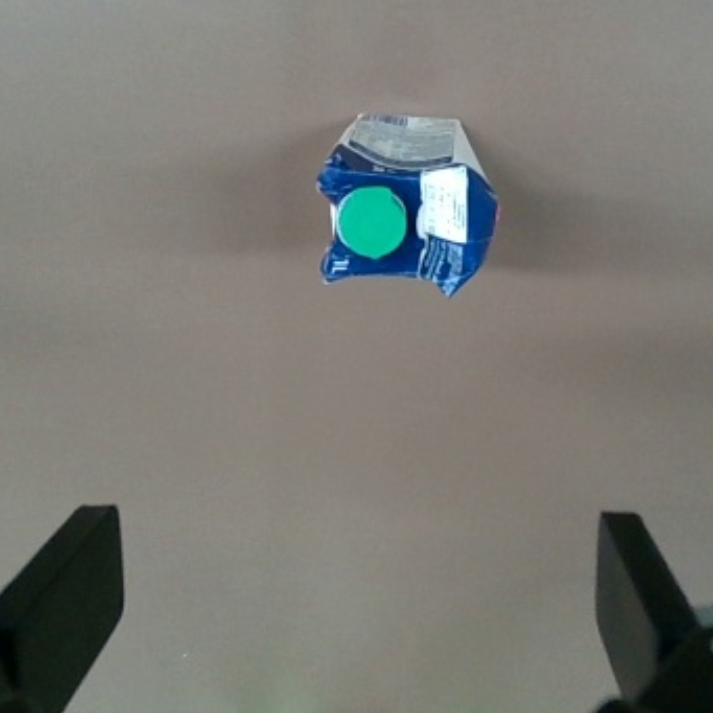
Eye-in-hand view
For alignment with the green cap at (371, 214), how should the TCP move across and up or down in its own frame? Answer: left: 10 millimeters, up: 45 millimeters
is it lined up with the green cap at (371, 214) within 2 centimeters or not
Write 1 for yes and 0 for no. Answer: 0
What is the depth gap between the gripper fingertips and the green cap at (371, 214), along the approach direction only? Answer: approximately 219 millimeters
